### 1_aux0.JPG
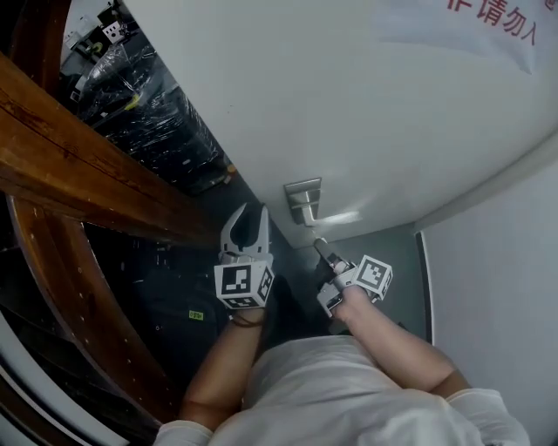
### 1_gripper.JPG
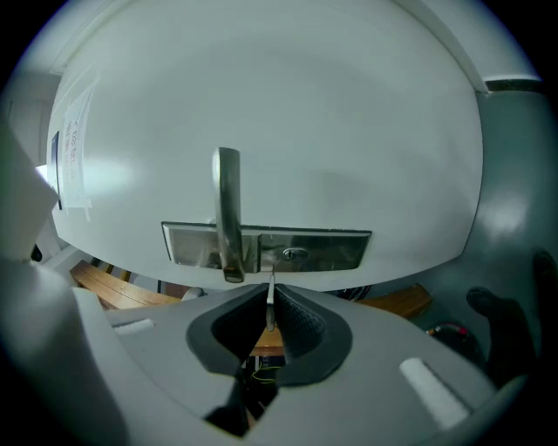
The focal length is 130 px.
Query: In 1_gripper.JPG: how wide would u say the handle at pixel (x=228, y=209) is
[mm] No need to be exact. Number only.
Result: 20
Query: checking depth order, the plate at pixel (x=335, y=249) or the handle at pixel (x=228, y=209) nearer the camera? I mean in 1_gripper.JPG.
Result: handle
